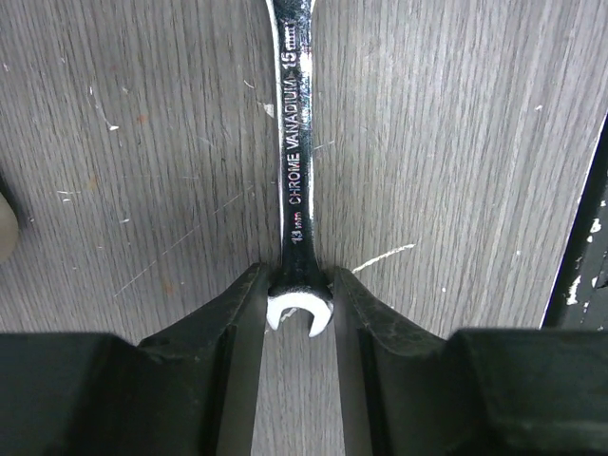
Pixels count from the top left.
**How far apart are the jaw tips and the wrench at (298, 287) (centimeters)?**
~0.7 cm.

